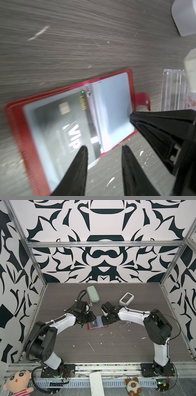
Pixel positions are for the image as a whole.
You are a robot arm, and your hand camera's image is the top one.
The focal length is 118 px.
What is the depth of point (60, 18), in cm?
12.1
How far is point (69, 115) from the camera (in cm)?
12.8
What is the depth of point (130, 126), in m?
0.188
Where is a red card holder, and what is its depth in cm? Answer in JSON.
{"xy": [16, 118], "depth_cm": 10.5}
